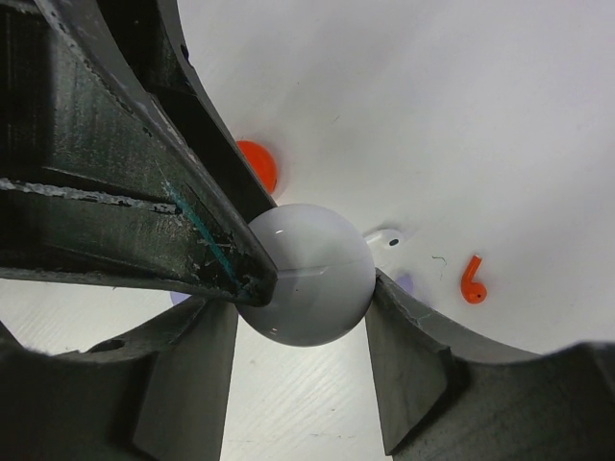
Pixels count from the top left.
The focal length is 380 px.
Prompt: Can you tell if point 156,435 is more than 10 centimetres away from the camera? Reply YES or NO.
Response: NO

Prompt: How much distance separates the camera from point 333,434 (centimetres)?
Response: About 28.0 centimetres.

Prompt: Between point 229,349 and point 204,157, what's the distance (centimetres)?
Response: Approximately 6.5 centimetres.

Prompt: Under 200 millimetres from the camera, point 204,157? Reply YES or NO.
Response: YES

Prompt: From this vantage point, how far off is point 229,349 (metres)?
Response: 0.122 metres, roughly.

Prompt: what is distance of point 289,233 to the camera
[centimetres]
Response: About 11.7 centimetres.

